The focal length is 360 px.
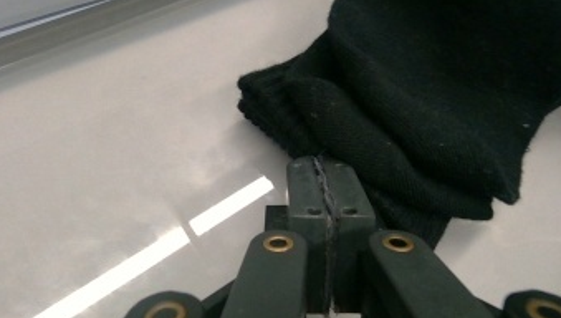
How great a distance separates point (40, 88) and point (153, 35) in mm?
44

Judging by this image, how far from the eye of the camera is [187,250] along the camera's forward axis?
0.345ft

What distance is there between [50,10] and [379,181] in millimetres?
131

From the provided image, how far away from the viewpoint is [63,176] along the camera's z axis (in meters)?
0.11

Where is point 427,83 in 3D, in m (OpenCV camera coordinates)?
(0.044, -0.022, 0.108)

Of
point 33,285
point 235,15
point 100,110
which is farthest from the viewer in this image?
point 235,15

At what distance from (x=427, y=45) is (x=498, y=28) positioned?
0.02 metres

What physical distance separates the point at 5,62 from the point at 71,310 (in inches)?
3.50

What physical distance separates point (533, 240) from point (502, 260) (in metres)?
0.02

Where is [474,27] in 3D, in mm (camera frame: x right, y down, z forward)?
(59, -40, 110)

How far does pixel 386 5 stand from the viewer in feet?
0.36

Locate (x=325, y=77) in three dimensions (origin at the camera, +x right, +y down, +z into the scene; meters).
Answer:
(0.013, -0.023, 0.102)

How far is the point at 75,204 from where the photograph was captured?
106 millimetres

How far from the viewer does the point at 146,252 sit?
103 mm

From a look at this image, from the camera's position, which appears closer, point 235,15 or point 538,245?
point 538,245

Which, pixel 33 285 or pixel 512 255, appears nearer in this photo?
pixel 33 285

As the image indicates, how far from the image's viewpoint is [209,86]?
0.13 metres

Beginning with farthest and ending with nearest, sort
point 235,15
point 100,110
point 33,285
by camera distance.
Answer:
point 235,15 > point 100,110 > point 33,285

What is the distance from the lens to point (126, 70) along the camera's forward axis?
5.14 inches

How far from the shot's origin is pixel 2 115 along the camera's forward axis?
0.12 metres

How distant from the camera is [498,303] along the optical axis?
0.11 m

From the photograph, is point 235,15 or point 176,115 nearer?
point 176,115

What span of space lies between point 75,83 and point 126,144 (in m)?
0.03
